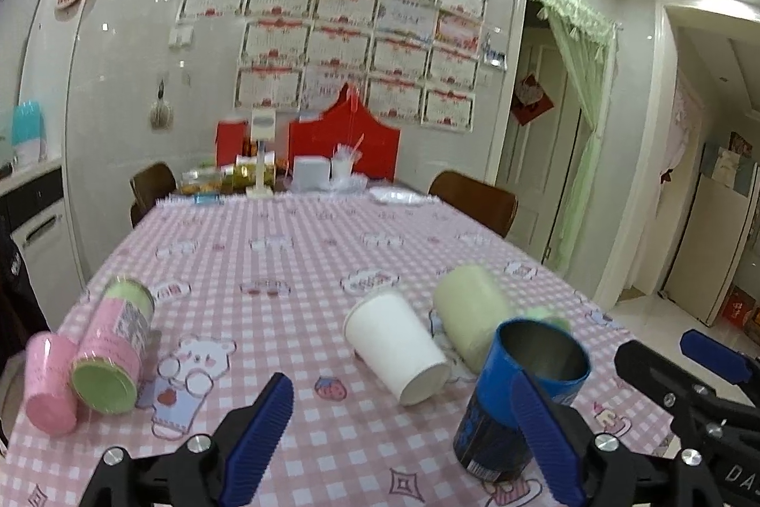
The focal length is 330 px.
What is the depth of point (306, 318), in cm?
37.0
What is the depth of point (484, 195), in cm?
101.2
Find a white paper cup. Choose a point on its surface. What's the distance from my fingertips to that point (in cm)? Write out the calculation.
Where the fingertips would meet: pixel (400, 374), depth ≈ 13.1 cm
White paper cup: pixel (384, 329), depth ≈ 27.7 cm
Ahead = object depth - fingertip depth = 27.7 - 13.1 = 14.6 cm
Right of the fingertips ≈ -1.3 cm
Down from the fingertips ≈ 0.0 cm
Distance = √(ahead² + right² + down²) = √(14.6² + (-1.3)² + 0.0²) = 14.7 cm
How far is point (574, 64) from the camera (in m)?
1.43
